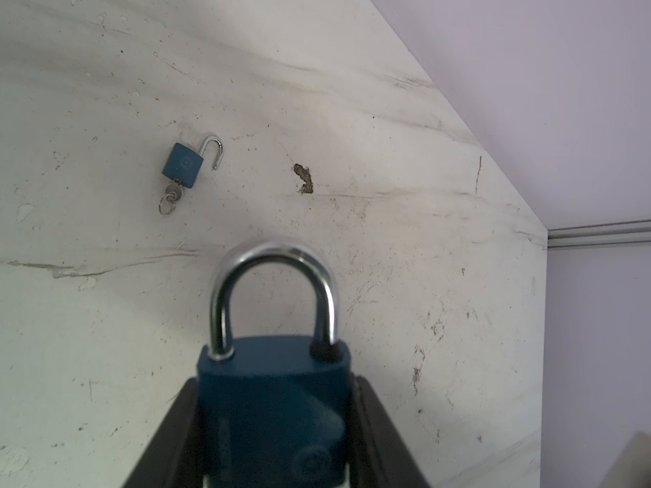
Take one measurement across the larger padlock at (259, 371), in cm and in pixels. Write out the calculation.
True size ≈ 3.6 cm
Endpoints: (197, 371), (349, 371)
Size in pixels = 349 − 197 = 152 px
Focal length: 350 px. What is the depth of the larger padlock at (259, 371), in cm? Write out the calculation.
Distance = focal length × true size ÷ size in pixels = 350 × 3.6 ÷ 152 = 8.3 cm
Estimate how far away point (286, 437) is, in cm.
7.9
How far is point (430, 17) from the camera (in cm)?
47.9
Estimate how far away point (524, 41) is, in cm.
45.9
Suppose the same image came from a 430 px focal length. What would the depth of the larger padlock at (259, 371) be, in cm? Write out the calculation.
Distance = focal length × true size ÷ size in pixels = 430 × 3.6 ÷ 152 = 10.2 cm
